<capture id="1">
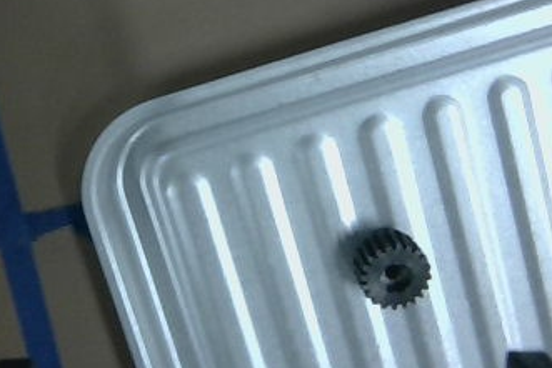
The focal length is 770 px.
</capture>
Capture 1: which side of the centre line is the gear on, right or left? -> right
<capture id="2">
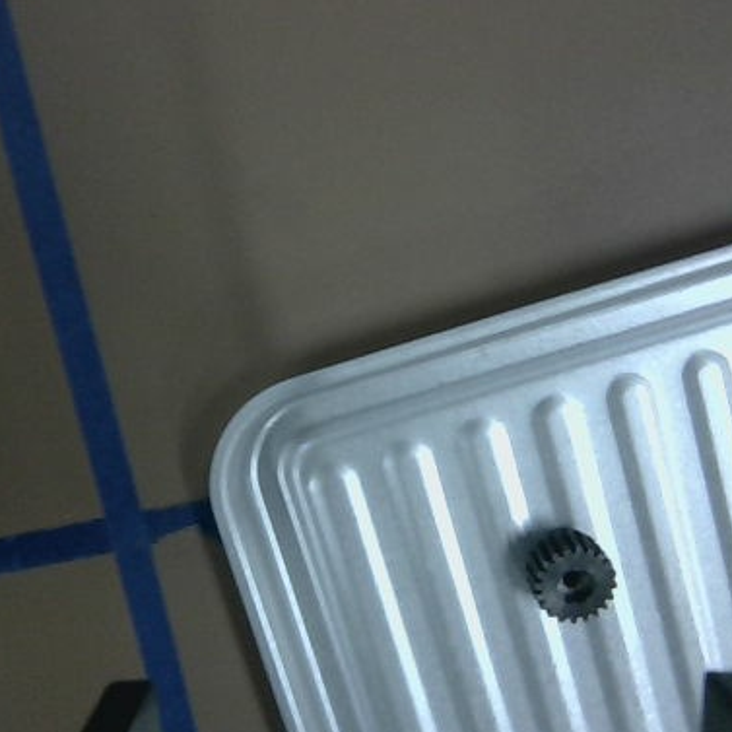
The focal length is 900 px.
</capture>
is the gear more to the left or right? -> right
